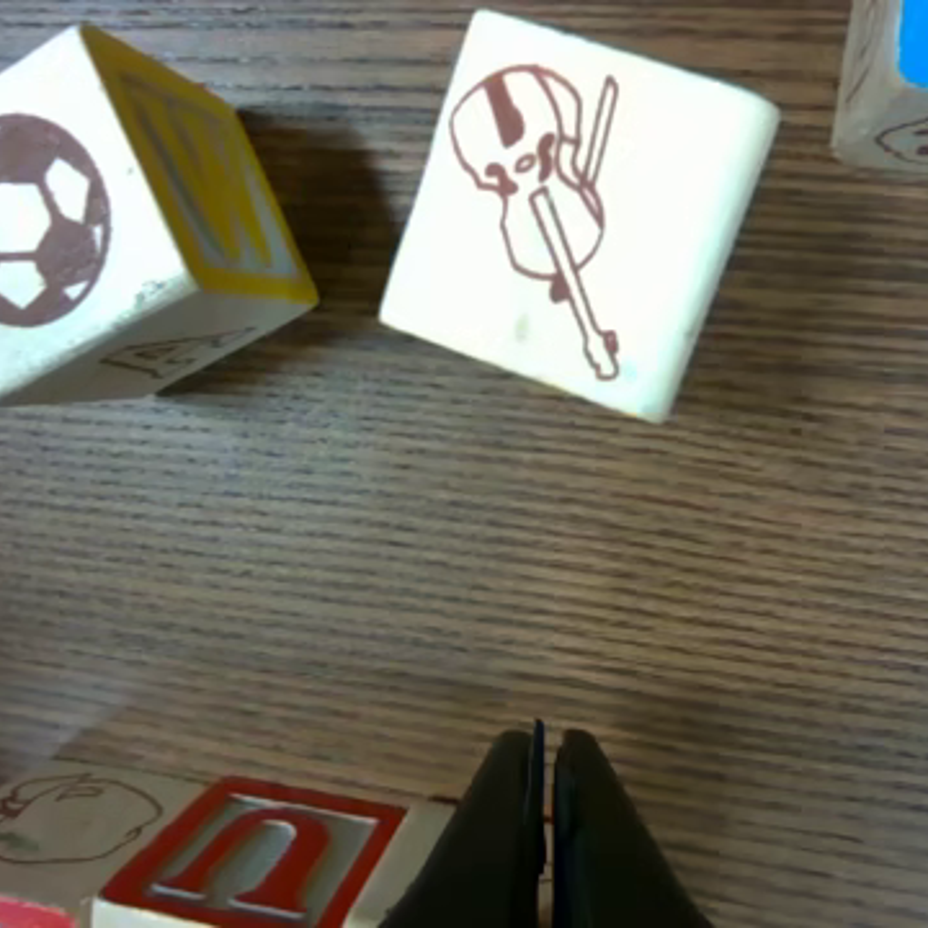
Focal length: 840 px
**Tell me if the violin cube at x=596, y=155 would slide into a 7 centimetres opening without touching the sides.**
Yes

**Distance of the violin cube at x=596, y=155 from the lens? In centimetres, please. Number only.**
7.4

